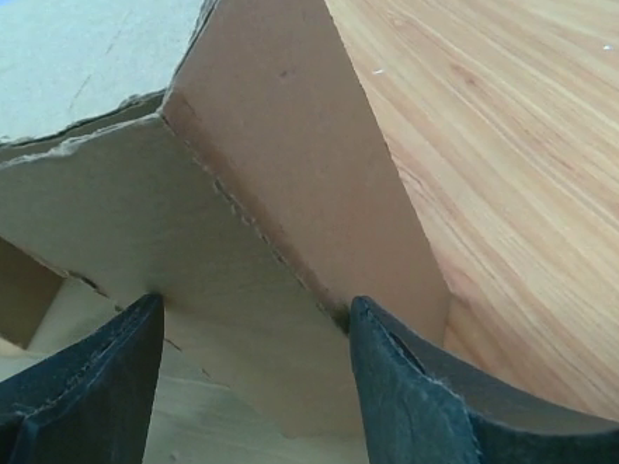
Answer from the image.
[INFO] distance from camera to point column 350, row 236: 15.6 cm
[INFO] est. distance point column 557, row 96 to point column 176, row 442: 25.7 cm
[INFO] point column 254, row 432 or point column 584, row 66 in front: point column 254, row 432
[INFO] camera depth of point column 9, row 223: 12.1 cm
